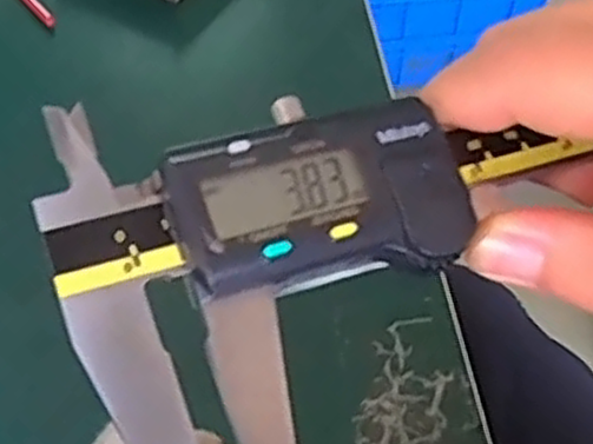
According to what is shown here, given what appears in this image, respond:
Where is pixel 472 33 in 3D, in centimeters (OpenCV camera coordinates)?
(27.4, -29.5, 133.5)

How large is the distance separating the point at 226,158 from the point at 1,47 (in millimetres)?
504

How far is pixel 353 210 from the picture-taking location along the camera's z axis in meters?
0.166

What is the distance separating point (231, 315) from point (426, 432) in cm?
21.7

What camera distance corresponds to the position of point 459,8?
1.311 m

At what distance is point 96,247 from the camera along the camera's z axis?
0.512ft

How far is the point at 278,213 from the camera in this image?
163 millimetres

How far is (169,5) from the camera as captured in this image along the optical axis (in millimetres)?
526

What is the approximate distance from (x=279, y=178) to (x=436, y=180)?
0.108ft

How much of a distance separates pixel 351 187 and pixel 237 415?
1.90 inches

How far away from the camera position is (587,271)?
173mm

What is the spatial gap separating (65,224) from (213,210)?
2.7 cm

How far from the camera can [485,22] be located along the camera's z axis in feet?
4.334

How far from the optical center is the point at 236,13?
0.528 meters

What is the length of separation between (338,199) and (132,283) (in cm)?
4.3

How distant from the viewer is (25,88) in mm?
624

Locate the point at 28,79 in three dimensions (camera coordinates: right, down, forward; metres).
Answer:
(-0.197, -0.105, 0.622)

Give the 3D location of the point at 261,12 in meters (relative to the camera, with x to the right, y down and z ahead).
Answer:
(-0.022, -0.130, 0.526)
